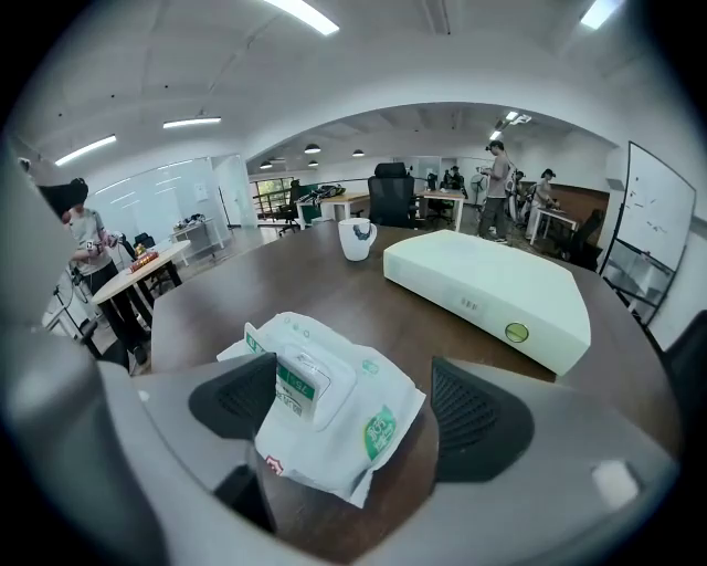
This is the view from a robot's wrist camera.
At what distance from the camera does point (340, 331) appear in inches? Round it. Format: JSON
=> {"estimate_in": 9}
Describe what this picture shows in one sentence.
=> A gripper reaches over a dark brown table holding a pack of wipes, a white mug and a white box, with people working at other tables in the large room behind.
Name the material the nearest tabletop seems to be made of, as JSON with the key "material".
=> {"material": "wood"}
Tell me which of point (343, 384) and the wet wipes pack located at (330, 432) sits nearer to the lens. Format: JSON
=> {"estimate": "wet wipes pack located at (330, 432)"}
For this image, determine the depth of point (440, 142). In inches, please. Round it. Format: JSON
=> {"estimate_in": 141}
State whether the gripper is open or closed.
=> Open
